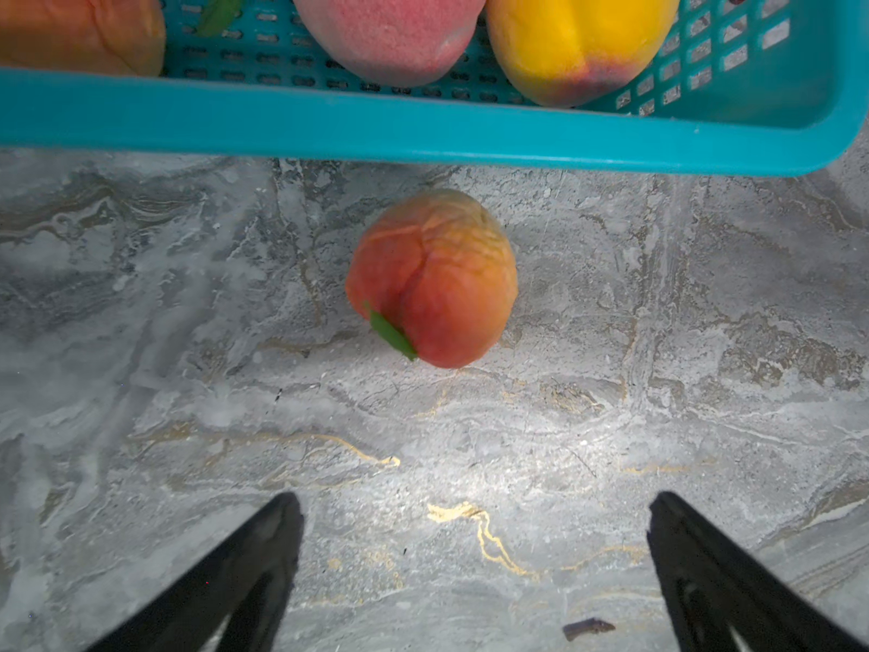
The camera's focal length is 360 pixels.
teleop check: sideways distance from claw to the teal basket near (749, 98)? Spell it out.
=> Four inches to the right
Determine whether the leaf near (390, 333) is within 2 inches of the end-effector fingertips. Write 1 for yes and 0 for no.
=> 0
how far till the fingertips are even with the teal basket
Spell it out.
=> Four inches
